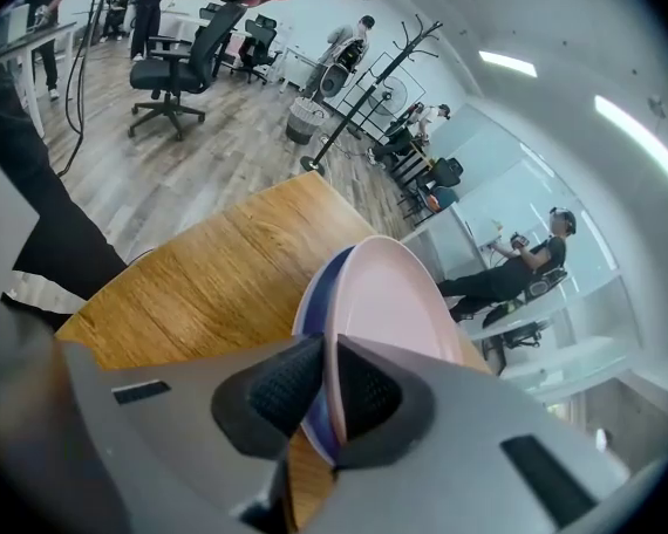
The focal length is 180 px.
**Question:** Could you estimate how far pixel 358,346 is from the camera? (in centimeters) Roughly is fine. Just the number.
**Answer:** 9

**Question:** how far away is pixel 245,179 from the camera in this shot
(in centimeters) Roughly is fine. Just the number.
**Answer:** 110

**Question:** What's the as-the-crow-flies distance from pixel 246,153 to pixel 178,267? (in centimeters) Roughly is fine. Just the number.
**Answer:** 155

